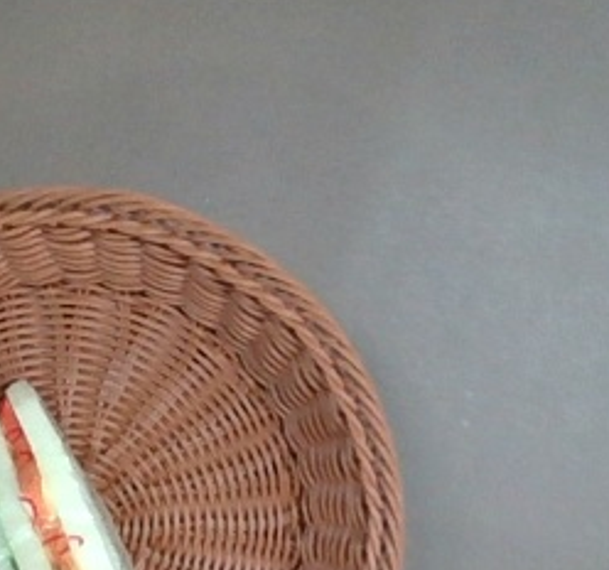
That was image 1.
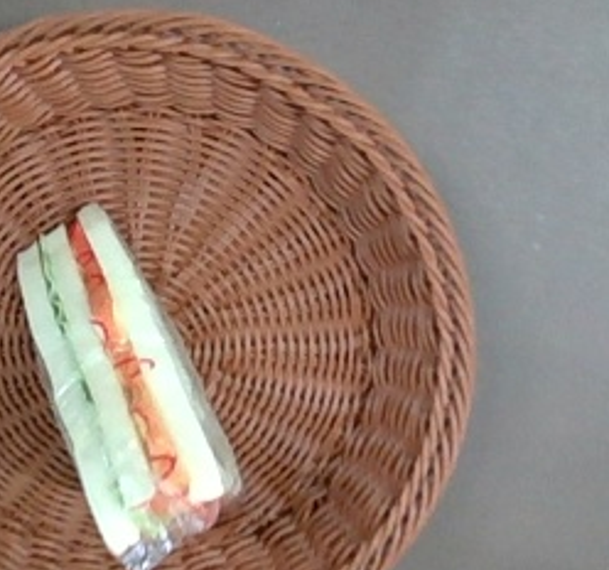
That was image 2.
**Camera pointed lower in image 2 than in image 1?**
Yes.

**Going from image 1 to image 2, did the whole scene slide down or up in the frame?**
Up.

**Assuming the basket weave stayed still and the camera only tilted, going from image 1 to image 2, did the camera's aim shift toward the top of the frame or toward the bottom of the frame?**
Toward the bottom of the frame.

